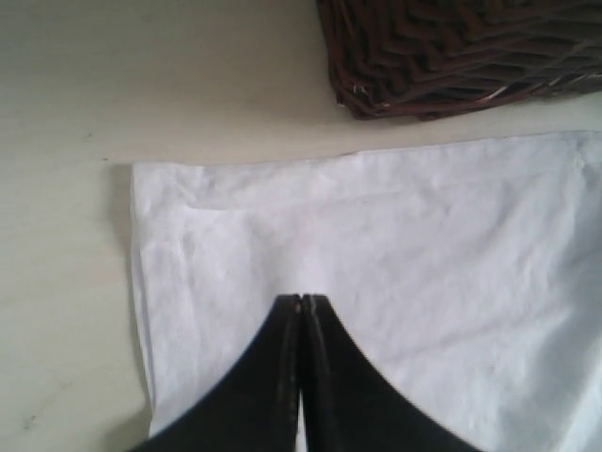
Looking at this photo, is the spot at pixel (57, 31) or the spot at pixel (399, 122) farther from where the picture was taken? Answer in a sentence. Looking at the spot at pixel (57, 31) and the spot at pixel (399, 122), the one further back is the spot at pixel (399, 122).
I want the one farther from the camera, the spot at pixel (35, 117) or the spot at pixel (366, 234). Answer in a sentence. Comparing the spot at pixel (366, 234) and the spot at pixel (35, 117), the more distant object is the spot at pixel (366, 234).
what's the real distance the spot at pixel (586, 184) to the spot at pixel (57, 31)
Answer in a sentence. A straight line from the spot at pixel (586, 184) to the spot at pixel (57, 31) would be 13.2 in long.
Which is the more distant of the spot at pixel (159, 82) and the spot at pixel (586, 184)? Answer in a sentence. Of the spot at pixel (159, 82) and the spot at pixel (586, 184), the one with the larger depth is the spot at pixel (586, 184).
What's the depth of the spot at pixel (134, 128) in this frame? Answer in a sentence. The spot at pixel (134, 128) lies at roughly 9.6 in from the camera.
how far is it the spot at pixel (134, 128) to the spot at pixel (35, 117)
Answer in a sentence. A string stretched from the spot at pixel (134, 128) to the spot at pixel (35, 117) would measure 1.8 in.
